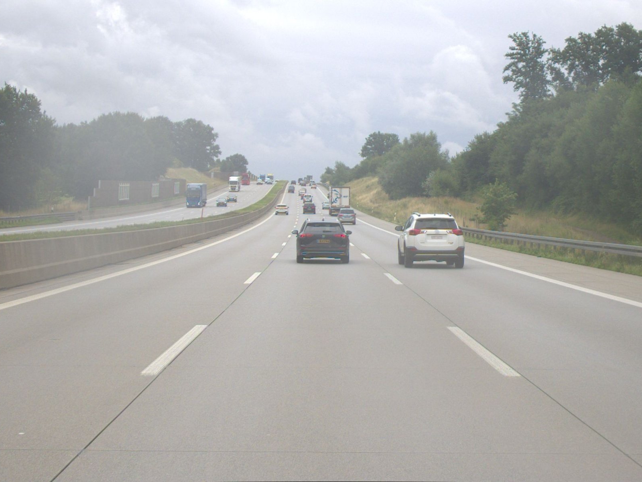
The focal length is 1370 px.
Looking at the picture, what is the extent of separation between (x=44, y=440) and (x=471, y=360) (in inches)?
257

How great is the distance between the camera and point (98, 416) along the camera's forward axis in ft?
34.4

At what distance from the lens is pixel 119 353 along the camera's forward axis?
15.3 metres

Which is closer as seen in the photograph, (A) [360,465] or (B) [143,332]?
(A) [360,465]

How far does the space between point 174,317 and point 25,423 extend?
34.7 ft

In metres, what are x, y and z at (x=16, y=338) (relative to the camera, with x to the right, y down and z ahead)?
(-3.76, 1.19, 17.01)

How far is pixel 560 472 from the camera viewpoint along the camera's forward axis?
8305 mm

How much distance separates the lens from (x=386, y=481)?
8.07 metres

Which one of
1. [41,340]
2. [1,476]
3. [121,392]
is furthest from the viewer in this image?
[41,340]

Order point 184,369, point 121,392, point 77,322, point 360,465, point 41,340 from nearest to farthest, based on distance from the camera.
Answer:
point 360,465, point 121,392, point 184,369, point 41,340, point 77,322

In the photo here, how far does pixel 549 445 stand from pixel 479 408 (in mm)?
1814

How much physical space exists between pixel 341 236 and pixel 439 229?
4.00 meters

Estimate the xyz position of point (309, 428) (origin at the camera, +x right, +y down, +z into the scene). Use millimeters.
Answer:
(-83, 1350, 9979)

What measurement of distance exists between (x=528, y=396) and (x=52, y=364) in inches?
198

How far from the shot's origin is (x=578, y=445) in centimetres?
937

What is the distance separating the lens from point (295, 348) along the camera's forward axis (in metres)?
16.1

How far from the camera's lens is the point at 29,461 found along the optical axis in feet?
28.4

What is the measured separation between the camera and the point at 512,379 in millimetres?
13136

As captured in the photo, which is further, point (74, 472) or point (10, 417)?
point (10, 417)

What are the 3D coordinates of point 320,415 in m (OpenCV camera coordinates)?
(0.00, 1.34, 10.72)

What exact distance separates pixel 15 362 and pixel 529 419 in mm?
6068

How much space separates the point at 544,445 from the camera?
943 centimetres

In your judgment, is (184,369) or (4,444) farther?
(184,369)
